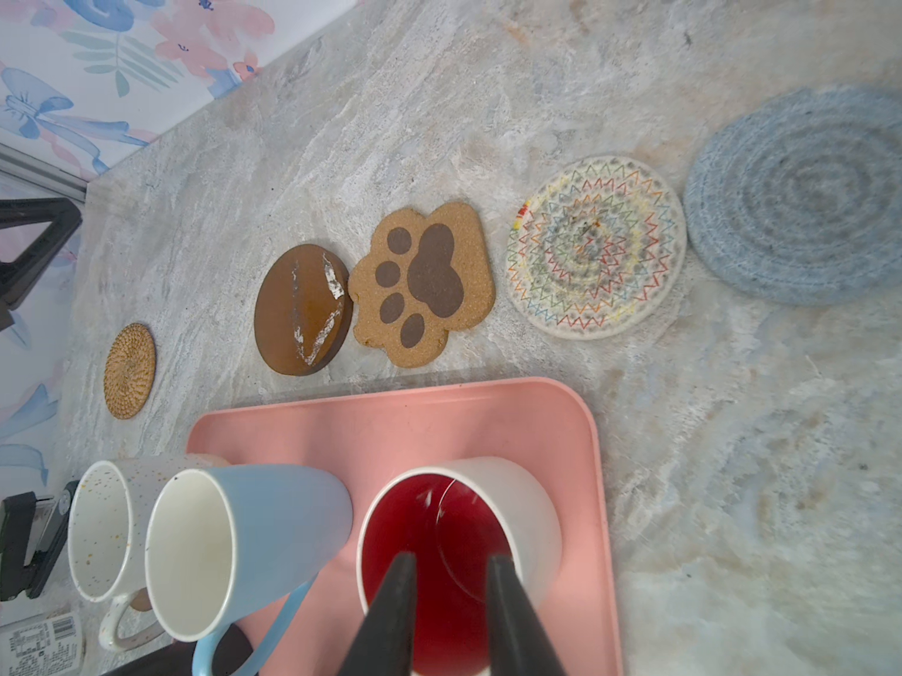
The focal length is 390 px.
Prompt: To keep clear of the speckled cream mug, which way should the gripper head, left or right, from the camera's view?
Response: right

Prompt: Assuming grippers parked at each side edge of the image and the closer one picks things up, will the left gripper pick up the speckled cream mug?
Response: yes

